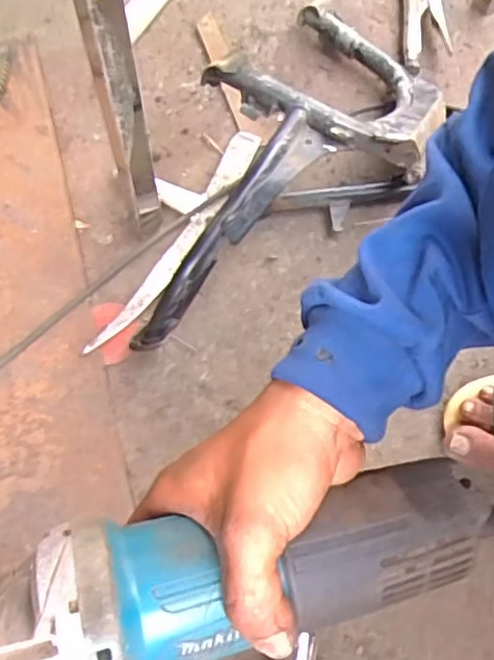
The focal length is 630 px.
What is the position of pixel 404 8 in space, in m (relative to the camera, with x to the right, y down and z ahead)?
(0.184, -0.377, 0.751)

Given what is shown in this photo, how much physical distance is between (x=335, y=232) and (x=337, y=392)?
372mm

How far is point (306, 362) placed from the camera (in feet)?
0.90

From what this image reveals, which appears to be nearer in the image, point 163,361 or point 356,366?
point 356,366

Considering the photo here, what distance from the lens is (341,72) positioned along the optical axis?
690 millimetres

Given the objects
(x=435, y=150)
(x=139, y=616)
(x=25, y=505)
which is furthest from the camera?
(x=25, y=505)

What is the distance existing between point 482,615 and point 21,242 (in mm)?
515

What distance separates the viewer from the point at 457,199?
278mm

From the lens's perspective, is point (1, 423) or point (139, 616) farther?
point (1, 423)

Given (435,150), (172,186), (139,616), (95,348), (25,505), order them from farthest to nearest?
(172,186) > (95,348) > (25,505) > (435,150) > (139,616)

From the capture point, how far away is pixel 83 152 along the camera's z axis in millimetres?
661

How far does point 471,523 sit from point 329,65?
552mm

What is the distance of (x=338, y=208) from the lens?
24.38 inches

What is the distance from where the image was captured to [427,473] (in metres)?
0.31

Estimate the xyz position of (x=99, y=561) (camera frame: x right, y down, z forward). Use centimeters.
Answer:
(-6.0, 9.4, 25.3)

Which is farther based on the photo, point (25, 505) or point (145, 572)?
point (25, 505)

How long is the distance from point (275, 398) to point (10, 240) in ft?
1.40

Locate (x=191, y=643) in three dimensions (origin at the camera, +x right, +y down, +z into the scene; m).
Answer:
(-0.022, 0.128, 0.254)

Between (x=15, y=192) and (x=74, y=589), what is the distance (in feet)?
1.58

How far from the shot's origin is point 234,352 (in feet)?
1.87

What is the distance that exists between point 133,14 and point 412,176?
39.2 cm

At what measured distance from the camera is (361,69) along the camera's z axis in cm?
68.4

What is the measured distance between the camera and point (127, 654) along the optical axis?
0.792 feet
